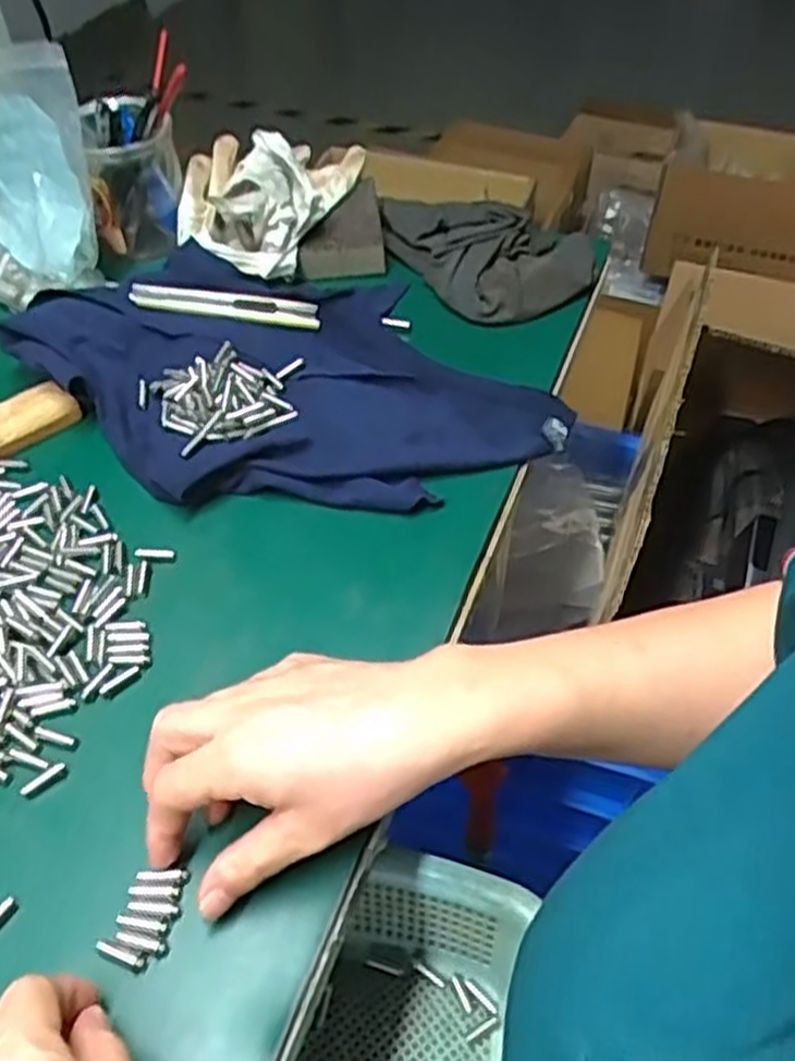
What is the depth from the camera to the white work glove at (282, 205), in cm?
64.8
